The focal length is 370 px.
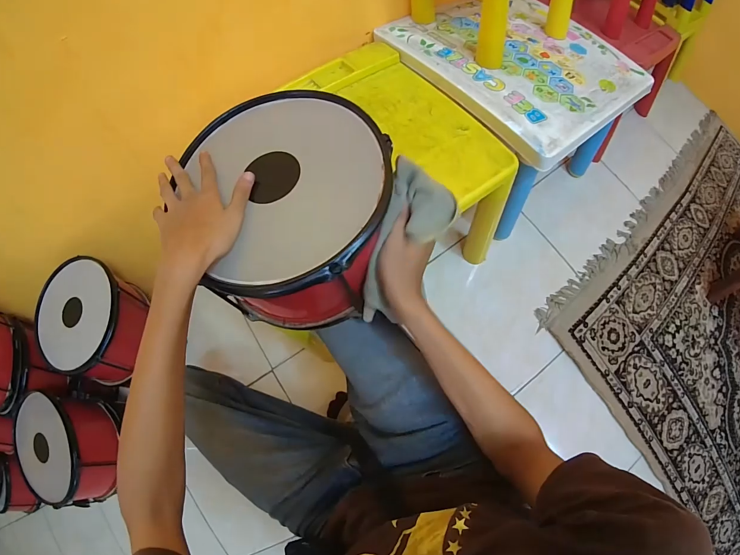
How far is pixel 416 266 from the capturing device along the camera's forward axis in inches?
15.78

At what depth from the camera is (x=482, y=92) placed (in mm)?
587

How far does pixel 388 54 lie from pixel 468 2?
0.334m

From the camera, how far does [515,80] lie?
0.602 m

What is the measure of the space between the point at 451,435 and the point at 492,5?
70.0cm

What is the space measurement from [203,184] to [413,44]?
1.856 feet

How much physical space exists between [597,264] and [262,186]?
2.953 feet

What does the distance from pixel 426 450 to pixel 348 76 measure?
0.681 meters

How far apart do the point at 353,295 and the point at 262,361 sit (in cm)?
54.0

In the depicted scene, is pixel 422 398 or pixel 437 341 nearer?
pixel 437 341

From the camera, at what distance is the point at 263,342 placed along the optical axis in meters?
0.900

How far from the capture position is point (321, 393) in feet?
2.789

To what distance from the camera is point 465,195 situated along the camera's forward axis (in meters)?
0.547

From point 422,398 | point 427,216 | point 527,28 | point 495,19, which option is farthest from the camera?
point 527,28

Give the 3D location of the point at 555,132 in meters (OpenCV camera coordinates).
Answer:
(0.325, -0.248, 0.542)

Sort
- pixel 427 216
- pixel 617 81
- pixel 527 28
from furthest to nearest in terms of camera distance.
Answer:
pixel 527 28, pixel 617 81, pixel 427 216

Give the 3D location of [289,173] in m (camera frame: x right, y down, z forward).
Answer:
(-0.087, -0.113, 0.382)

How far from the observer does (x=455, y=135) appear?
0.591m

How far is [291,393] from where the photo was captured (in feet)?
2.839

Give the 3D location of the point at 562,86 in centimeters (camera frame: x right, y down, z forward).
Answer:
(39.1, -37.5, 58.6)

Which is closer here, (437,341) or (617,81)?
(437,341)

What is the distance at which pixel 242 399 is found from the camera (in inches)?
24.19

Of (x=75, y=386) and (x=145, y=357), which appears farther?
(x=75, y=386)
